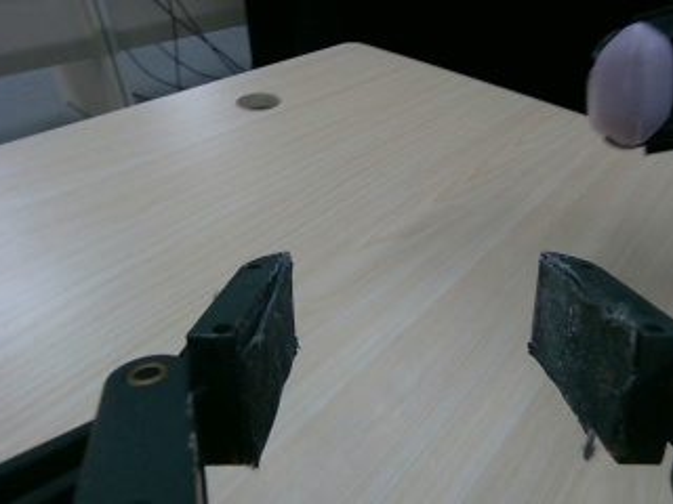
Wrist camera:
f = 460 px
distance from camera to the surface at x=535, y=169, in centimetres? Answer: 43 cm from the camera.
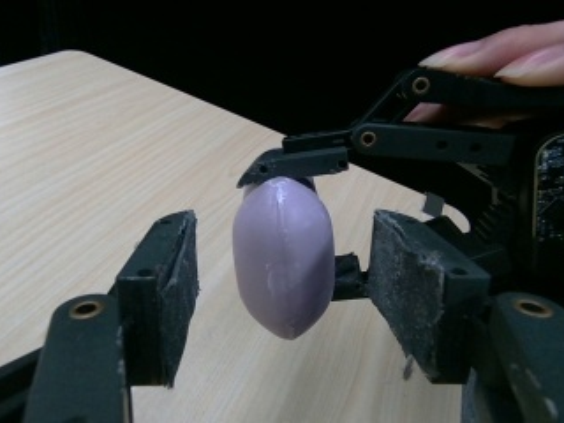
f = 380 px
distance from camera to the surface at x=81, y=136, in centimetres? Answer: 41 cm from the camera.
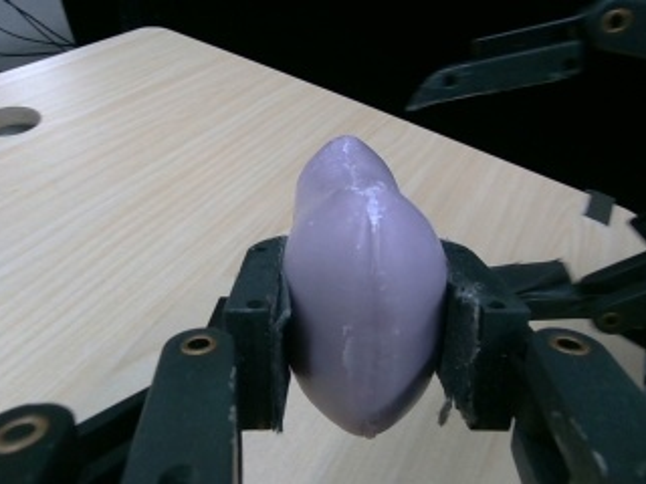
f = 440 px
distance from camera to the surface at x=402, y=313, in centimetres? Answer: 8 cm from the camera.
